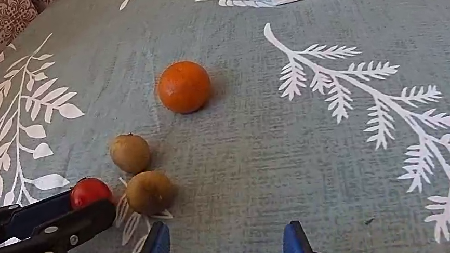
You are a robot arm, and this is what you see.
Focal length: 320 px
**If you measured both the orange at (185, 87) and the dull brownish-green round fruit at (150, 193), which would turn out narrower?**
the dull brownish-green round fruit

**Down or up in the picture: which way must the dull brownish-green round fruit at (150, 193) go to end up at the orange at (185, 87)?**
up

